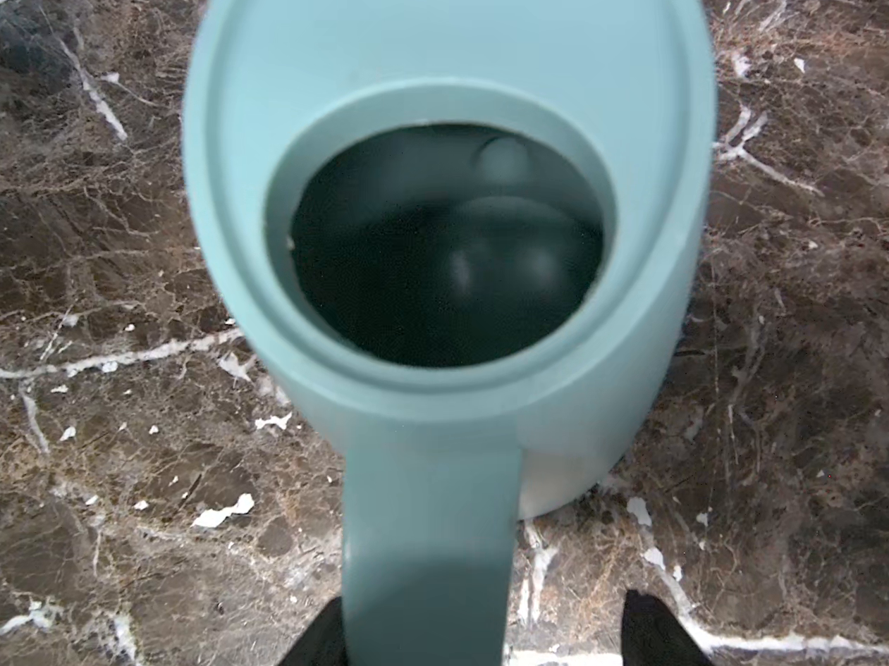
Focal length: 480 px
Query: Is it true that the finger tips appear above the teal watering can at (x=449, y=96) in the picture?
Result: No.
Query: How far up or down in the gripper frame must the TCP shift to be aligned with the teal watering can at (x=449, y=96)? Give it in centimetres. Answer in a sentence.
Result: The gripper's vertical error to the teal watering can at (x=449, y=96), expressed in its own frame, is 8.7 cm up.
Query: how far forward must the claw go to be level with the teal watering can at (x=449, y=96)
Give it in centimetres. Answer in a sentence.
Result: Along the tool axis, the teal watering can at (x=449, y=96) sits beyond the tool tip by 1.9 cm.
